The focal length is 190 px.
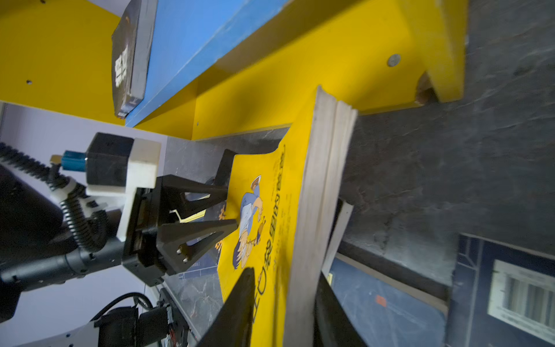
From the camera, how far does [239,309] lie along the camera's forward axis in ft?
0.228

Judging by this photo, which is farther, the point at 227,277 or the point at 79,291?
the point at 79,291

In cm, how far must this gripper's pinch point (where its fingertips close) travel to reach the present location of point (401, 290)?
11.5

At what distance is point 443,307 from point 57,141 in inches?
34.83

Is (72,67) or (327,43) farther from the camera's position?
(72,67)

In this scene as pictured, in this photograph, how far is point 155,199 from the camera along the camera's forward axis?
213 millimetres

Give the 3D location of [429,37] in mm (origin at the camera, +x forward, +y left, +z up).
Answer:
(86, -66, 54)

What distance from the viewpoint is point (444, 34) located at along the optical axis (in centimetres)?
8.4

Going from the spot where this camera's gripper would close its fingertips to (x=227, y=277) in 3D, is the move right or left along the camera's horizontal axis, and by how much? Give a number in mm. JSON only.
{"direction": "left", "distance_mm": 62}

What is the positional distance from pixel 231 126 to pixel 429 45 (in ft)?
1.009

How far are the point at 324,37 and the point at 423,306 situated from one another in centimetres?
24.6

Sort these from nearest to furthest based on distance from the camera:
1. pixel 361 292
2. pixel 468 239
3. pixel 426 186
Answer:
pixel 468 239 → pixel 426 186 → pixel 361 292

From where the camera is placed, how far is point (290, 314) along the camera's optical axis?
6.5cm

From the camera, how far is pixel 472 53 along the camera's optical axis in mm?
135

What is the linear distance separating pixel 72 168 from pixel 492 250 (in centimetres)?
28.4

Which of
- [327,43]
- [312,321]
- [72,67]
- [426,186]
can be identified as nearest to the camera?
[312,321]

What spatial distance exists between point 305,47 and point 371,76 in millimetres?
98

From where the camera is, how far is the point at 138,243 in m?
0.188

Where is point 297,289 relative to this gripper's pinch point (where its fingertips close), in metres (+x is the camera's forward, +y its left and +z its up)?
(-0.028, -0.007, 0.011)

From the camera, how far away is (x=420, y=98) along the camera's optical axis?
148 millimetres

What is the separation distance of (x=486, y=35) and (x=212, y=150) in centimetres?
41.2

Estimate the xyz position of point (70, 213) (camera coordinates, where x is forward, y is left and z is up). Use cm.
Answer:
(14.7, 15.8, -3.3)

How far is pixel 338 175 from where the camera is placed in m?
0.075

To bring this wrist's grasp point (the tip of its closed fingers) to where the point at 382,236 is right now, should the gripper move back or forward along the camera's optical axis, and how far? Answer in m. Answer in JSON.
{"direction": "forward", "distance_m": 0.069}

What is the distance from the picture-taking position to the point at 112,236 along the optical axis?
0.631ft

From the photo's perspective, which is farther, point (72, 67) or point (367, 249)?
point (72, 67)

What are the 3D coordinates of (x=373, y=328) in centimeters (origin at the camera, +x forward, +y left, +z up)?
(16.1, -7.6, -12.5)
